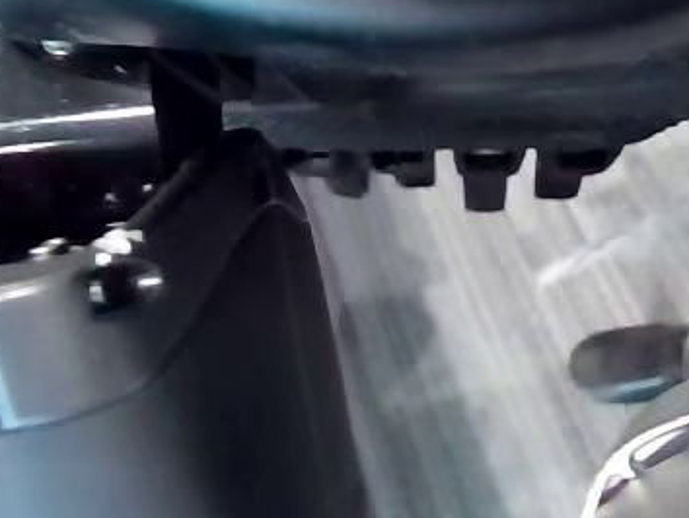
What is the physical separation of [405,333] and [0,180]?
1.970 feet

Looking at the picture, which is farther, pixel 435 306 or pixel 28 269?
pixel 435 306

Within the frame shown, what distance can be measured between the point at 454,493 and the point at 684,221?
13.96 inches

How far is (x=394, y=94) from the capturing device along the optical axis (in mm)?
69

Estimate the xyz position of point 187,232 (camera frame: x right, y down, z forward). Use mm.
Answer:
(-15, -3, 57)

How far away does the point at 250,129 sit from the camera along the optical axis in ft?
0.23

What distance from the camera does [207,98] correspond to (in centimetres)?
6.6

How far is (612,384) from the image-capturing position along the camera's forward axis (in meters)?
0.51

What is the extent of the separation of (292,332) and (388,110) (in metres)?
0.03

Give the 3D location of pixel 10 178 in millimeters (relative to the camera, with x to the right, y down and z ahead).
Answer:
(-34, -8, 63)

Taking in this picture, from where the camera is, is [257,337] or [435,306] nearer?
[257,337]

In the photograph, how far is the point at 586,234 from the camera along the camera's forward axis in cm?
59.7

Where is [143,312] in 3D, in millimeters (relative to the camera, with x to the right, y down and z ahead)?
(-17, 4, 52)

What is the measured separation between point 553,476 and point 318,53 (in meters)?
0.59

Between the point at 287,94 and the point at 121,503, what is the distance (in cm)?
4.5

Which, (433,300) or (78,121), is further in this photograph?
(433,300)

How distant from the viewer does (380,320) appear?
662 mm

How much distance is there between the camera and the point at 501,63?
5.8cm

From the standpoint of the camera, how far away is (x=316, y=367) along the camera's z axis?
0.08 m

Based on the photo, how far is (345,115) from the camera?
0.08 metres
